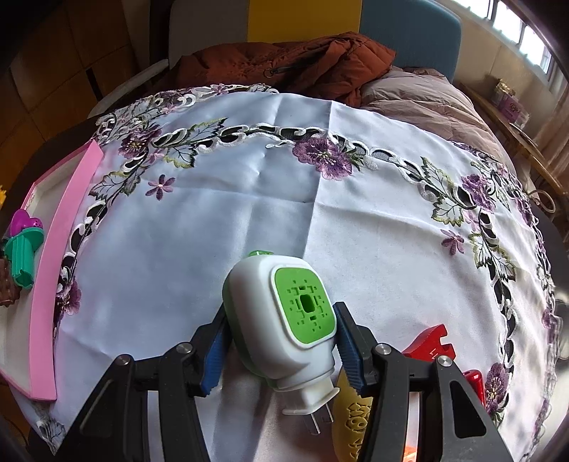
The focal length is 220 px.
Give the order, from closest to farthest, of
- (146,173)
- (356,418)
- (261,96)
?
(356,418) < (146,173) < (261,96)

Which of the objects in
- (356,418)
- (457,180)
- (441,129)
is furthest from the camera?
(441,129)

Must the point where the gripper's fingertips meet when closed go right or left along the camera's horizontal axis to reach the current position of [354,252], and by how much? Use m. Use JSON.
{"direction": "right", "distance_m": 0.049}

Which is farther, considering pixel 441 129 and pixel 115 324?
pixel 441 129

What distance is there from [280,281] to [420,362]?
2.74 inches

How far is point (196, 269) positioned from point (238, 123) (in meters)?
0.172

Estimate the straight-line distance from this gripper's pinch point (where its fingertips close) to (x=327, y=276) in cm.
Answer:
3.5

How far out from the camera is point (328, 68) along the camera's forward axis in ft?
1.171

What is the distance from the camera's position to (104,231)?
146 mm

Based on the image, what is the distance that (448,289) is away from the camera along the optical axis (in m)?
0.136

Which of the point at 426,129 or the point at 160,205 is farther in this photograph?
the point at 426,129

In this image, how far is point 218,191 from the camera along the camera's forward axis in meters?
0.168

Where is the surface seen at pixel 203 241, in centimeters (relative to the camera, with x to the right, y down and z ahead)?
(-5.6, -0.5, 14.8)

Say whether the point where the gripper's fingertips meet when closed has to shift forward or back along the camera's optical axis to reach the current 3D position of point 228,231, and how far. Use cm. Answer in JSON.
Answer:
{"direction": "forward", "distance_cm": 2.3}

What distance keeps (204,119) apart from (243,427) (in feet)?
0.977

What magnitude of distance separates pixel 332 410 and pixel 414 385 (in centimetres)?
5.0

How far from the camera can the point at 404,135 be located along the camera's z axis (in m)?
0.223

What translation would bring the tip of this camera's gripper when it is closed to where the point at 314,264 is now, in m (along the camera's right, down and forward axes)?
(0.020, -0.026, 0.014)

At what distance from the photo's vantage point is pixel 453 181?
190 millimetres

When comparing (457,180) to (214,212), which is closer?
(214,212)

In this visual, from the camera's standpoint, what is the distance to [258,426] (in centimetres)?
9.5

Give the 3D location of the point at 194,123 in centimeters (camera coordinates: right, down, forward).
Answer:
(-10.6, -15.0, 21.6)

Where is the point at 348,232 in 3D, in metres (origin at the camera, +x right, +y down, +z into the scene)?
(0.048, -0.012, 0.155)

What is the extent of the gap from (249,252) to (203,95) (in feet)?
0.932

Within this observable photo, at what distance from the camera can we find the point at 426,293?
13.6 centimetres

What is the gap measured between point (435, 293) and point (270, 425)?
0.479ft

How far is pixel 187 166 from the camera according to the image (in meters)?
0.180
